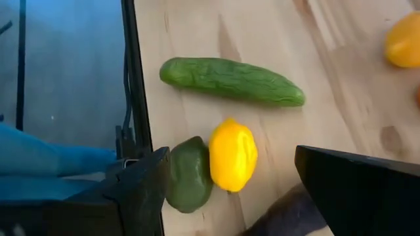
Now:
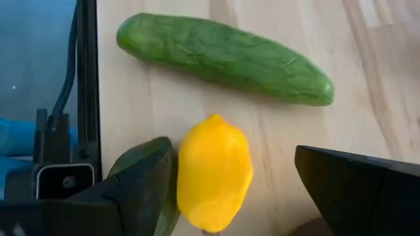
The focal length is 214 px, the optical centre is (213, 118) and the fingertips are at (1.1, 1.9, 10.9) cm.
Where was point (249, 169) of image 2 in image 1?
[255, 152]
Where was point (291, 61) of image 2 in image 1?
[273, 80]
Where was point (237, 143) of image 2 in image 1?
[245, 136]
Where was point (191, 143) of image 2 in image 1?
[216, 138]
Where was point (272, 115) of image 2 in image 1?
[267, 114]
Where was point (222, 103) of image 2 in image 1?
[232, 110]
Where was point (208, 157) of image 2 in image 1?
[228, 144]
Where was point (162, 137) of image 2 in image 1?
[196, 137]
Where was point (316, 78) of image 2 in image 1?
[290, 89]
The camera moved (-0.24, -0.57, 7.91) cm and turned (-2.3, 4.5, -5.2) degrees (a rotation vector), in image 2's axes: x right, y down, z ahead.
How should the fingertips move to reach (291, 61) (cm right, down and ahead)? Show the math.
In image 1: (273, 80)
Lens distortion: small
Without the rotation = (273, 80) rotated by (2.3, -4.5, 5.2) degrees = (259, 77)
Disparity in x = 259 − 291 = -32 px
Pixels from centre = 259 − 213 = 46 px
Depth = (focal length × move right − pixels from centre × move ahead) ÷ disparity = (214 × (-0.24) − 46 × 7.91) ÷ (-32) = (-51.36 − 363.86) ÷ (-32) = -415.22 ÷ (-32) = 13.0 cm
Right of the camera = (x − centre x) × depth ÷ focal length = (291 − 213) × 13.0 ÷ 214 = 4.7 cm
Down from the camera = (y − centre y) × depth ÷ focal length = (61 − 118) × 13.0 ÷ 214 = -3.5 cm
Offset = (right, down, depth) − fingertips = (4.7, -3.5, 13.0) − (1.1, 1.9, 10.9) = (3.6, -5.4, 2.1) cm
Between the fingers? no
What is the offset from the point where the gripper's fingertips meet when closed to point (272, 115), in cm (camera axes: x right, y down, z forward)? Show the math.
In image 1: (267, 114)
Lens distortion: small
Without the rotation = (267, 114) rotated by (2.3, -4.5, 5.2) degrees = (250, 110)
Disparity in x = 250 − 272 = -22 px
Pixels from centre = 250 − 213 = 37 px
Depth = (focal length × move right − pixels from centre × move ahead) ÷ disparity = (214 × (-0.24) − 37 × 7.91) ÷ (-22) = (-51.36 − 292.67) ÷ (-22) = -344.03 ÷ (-22) = 15.6 cm
Right of the camera = (x − centre x) × depth ÷ focal length = (272 − 213) × 15.6 ÷ 214 = 4.3 cm
Down from the camera = (y − centre y) × depth ÷ focal length = (115 − 118) × 15.6 ÷ 214 = -0.2 cm
Offset = (right, down, depth) − fingertips = (4.3, -0.2, 15.6) − (1.1, 1.9, 10.9) = (3.2, -2.1, 4.7) cm
Between the fingers? no
